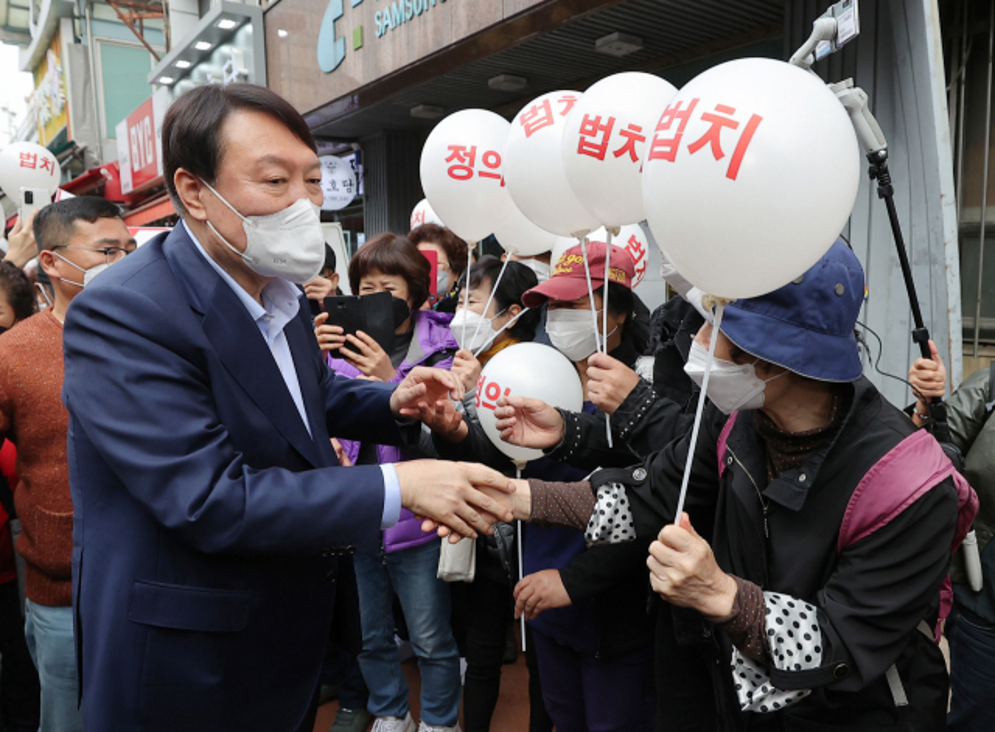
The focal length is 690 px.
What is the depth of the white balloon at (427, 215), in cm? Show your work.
Endpoints: (409, 224), (444, 224)
True size ≈ 26.7 cm
Size in the image = 444 - 409 = 35 px
Distance = focal length × true size / size in the image = 690 × 26.7 / 35 = 526.4 cm
